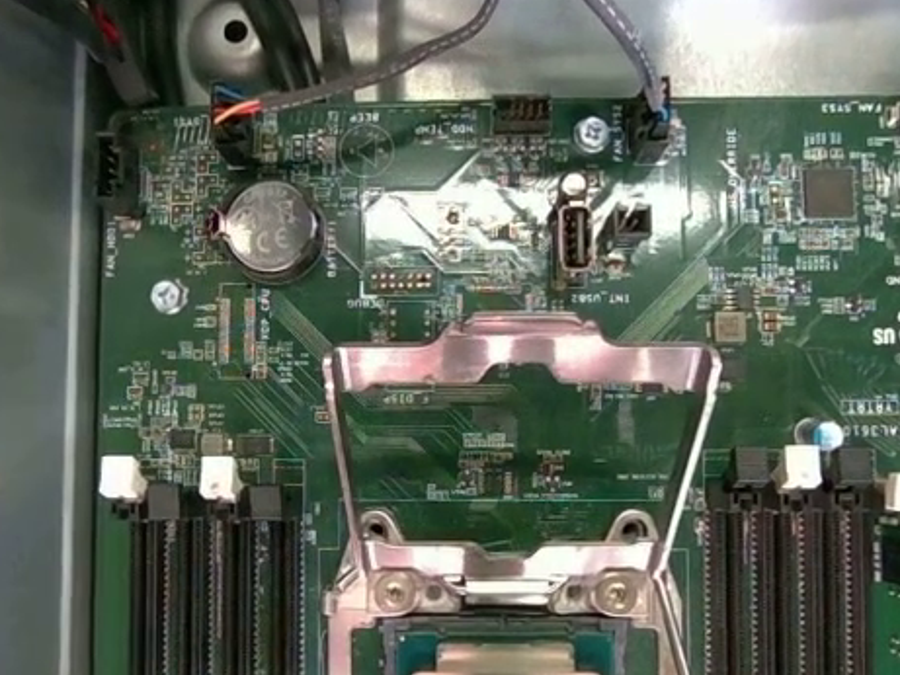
Is the round silver coin battery narrow enough to fit in a gripper that opens to 9 mm? (Y/N)
N
In this wrist-camera shot, is the green motherboard at [758, 291] to the right or the left of the round silver coin battery?
right
The green motherboard at [758, 291] stays put while the cpu cover at [522, 340] is moved to it. Is that move closer to the camera or farther from the camera?
farther
Which direction, right or left, gets the round silver coin battery over to the cpu cover at [522, 340]?
right
Picture-wise, is the round silver coin battery up or down from the cpu cover at [522, 340]?
up
